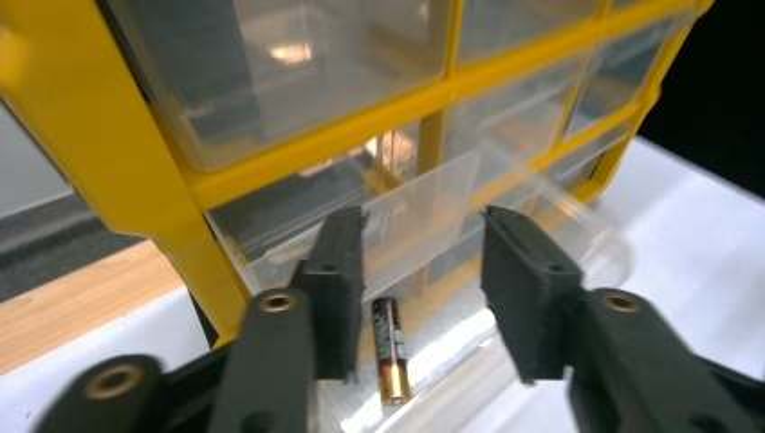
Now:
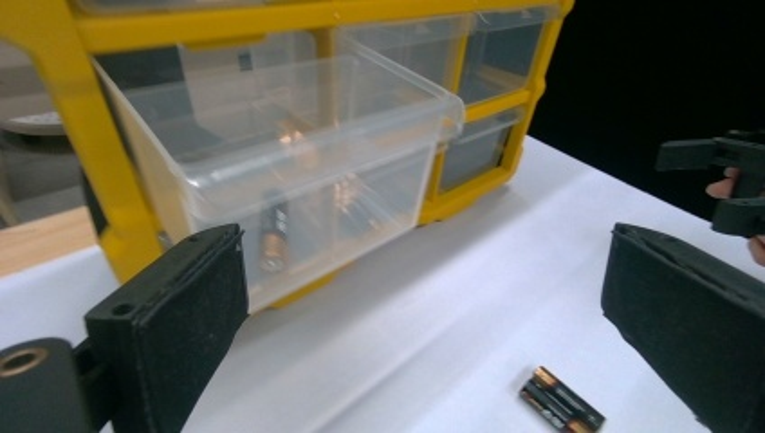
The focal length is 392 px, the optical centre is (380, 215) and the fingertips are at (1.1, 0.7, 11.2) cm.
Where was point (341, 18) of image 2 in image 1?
[457, 97]
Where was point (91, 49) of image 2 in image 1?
[206, 207]
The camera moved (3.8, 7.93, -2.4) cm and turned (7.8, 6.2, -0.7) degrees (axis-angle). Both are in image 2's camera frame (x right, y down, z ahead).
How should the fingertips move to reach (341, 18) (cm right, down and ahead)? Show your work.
Same point in image 1: (457, 97)
Lens distortion: small
Corrected for the turn = (457, 97) rotated by (-7.8, -6.2, 0.7) degrees = (413, 155)
Parallax in y = 155 - 18 = 137 px
Pixels from centre = 155 - 215 = -60 px
Depth = (focal length * move down - pixels from centre * move ahead) / parallax = (392 * 7.93 - (-60) * (-2.4)) / 137 = (3108.56 - 144) / 137 = 2964.56 / 137 = 21.6 cm
Right of the camera = (x - centre x) * depth / focal length = (341 - 380) * 21.6 / 392 = -2.1 cm
Down from the camera = (y - centre y) * depth / focal length = (18 - 215) * 21.6 / 392 = -10.9 cm
From the fingertips = (right, down, depth) - fingertips = (-2.1, -10.9, 21.6) - (1.1, 0.7, 11.2) = (-3.2, -11.6, 10.4) cm
Would the fingertips close on that exact spot? no
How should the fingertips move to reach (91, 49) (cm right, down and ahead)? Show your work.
Same point in image 1: (206, 207)
Lens distortion: small
Corrected for the turn = (206, 207) rotated by (-7.8, -6.2, 0.7) degrees = (151, 259)
Parallax in y = 259 - 49 = 210 px
Pixels from centre = 259 - 215 = 44 px
Depth = (focal length * move down - pixels from centre * move ahead) / parallax = (392 * 7.93 - 44 * (-2.4)) / 210 = (3108.56 - (-105.6)) / 210 = 3214.16 / 210 = 15.3 cm
Right of the camera ≈ -11.5 cm
Down from the camera ≈ -6.6 cm
From the fingertips = (right, down, depth) - fingertips = (-11.5, -6.6, 15.3) - (1.1, 0.7, 11.2) = (-12.6, -7.3, 4.1) cm
Would the fingertips close on that exact spot? no
